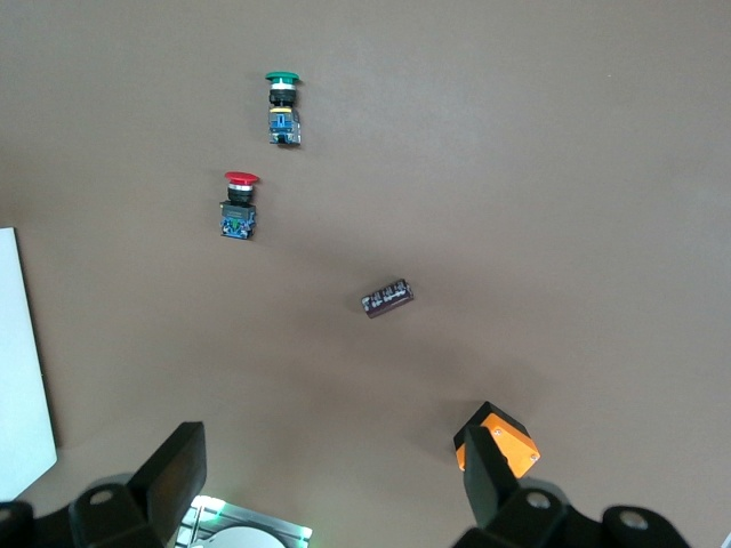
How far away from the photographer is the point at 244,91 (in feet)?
1.73

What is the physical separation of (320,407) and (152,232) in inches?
12.88

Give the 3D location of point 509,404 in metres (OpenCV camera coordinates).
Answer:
(0.195, 0.178, 0.608)

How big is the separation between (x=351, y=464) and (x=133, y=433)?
0.33 metres

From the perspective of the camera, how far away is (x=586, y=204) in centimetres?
54.0

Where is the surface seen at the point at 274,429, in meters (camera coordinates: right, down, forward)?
(-0.135, 0.222, 0.636)

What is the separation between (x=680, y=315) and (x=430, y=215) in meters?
0.35

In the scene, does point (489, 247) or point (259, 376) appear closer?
point (489, 247)

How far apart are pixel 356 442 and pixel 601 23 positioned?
0.61m

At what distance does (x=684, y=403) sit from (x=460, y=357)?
0.31 meters

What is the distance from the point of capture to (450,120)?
20.64 inches

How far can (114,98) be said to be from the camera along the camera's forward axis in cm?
53.8

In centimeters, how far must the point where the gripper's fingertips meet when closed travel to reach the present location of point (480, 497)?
5.6

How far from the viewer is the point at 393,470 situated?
64.2 centimetres

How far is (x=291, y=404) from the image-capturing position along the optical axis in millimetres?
625

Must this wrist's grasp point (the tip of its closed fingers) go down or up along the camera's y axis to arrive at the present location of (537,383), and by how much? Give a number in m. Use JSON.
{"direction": "down", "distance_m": 0.086}

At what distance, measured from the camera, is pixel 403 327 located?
0.59 meters

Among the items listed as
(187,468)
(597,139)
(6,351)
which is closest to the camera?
(187,468)

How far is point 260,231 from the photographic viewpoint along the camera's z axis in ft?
1.87

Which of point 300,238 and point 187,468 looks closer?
point 187,468

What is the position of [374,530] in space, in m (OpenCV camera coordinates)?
(0.009, 0.388, 0.668)

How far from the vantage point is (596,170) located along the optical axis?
1.738ft

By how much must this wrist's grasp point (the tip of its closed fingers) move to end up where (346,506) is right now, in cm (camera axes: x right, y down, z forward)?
(-2.2, 28.7, 49.7)

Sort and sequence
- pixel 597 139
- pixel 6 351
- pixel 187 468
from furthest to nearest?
pixel 6 351 > pixel 597 139 > pixel 187 468

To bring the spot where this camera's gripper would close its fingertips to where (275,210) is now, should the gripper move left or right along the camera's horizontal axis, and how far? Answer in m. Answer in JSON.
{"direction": "left", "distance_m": 0.107}

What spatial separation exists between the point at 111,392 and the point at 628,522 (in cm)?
70.0
